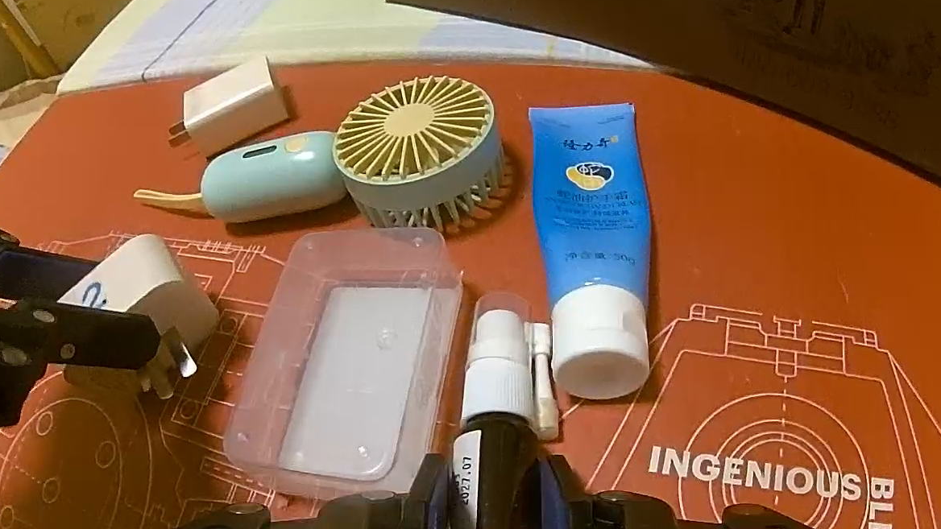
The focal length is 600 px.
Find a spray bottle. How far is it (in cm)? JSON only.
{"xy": [496, 446], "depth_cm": 13.7}
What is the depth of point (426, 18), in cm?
31.2
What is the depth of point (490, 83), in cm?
27.3
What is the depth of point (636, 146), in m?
0.23
